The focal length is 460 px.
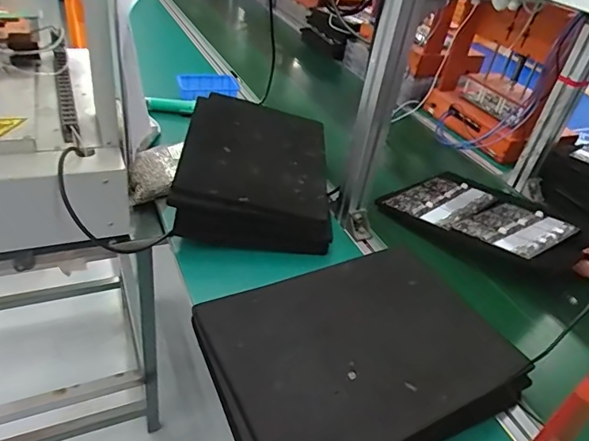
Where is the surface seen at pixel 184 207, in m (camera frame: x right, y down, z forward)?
(-0.169, -0.020, 0.713)

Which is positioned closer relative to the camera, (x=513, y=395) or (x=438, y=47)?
(x=513, y=395)

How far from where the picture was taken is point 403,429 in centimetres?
48.0

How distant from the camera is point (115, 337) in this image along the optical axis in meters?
1.553

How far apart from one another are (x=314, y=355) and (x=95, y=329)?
121.8cm

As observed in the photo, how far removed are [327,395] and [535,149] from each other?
2.484 ft

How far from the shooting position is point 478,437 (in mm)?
565

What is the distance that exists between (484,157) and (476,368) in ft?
2.447

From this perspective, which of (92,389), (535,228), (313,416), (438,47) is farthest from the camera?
(438,47)

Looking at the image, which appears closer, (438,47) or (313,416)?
(313,416)

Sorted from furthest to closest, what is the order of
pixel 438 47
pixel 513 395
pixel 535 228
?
1. pixel 438 47
2. pixel 535 228
3. pixel 513 395

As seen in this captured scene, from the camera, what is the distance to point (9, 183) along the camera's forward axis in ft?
2.100

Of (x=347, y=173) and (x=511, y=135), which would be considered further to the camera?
(x=511, y=135)

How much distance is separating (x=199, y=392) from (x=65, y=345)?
0.535 meters

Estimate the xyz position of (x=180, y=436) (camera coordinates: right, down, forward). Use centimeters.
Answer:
(-31.1, 59.3, 126.9)

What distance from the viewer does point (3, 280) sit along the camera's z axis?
4.300ft

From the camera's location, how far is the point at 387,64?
67.5 cm

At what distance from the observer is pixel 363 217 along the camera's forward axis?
2.736 feet

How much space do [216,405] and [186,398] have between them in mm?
85

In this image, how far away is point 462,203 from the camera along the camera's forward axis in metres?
0.916

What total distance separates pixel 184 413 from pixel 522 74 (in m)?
1.276

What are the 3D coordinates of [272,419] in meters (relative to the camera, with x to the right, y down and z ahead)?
(-0.022, 0.203, 0.474)

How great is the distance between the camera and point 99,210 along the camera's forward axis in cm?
72.6
